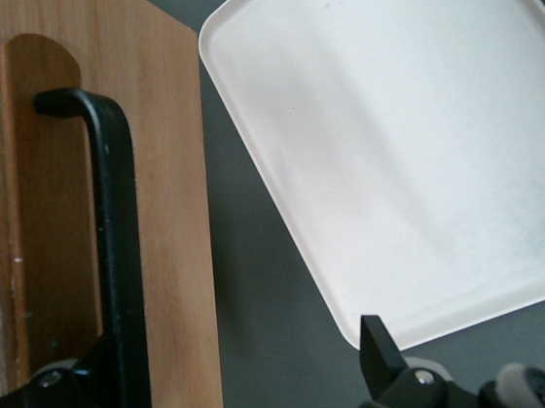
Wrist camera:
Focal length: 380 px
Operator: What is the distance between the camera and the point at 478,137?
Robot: 30.9 centimetres
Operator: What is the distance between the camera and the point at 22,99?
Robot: 13.3 centimetres
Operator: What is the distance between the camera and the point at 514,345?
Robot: 31.0 centimetres
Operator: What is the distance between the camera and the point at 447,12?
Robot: 31.2 centimetres
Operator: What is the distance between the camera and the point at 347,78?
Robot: 34.9 centimetres
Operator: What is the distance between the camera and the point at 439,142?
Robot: 32.1 centimetres
